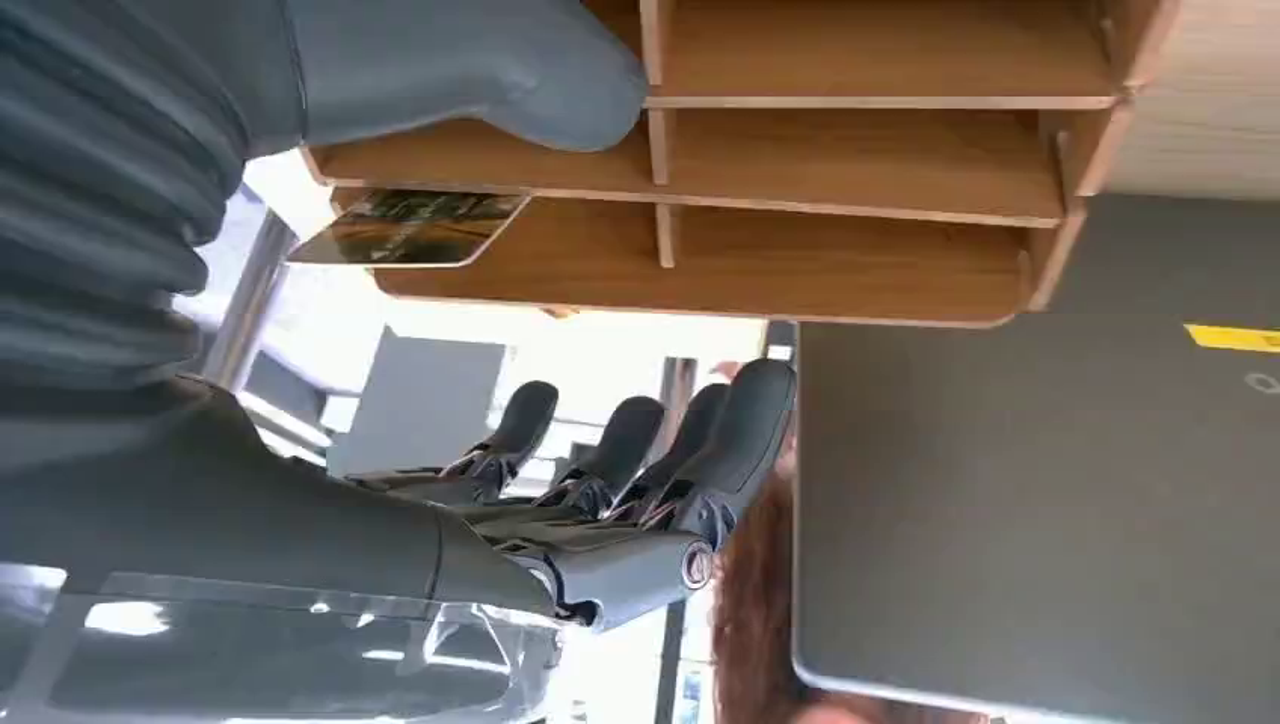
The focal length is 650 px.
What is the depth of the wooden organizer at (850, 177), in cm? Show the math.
Real span ≈ 20.6 cm
Edges: (313, 162), (1108, 162)
Span in the image = 1108 − 313 = 795 px
Depth = focal length × real span / span in the image = 650 × 20.6 / 795 = 16.8 cm
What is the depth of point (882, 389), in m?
0.221
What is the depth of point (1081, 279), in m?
0.260
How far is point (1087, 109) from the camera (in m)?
0.148
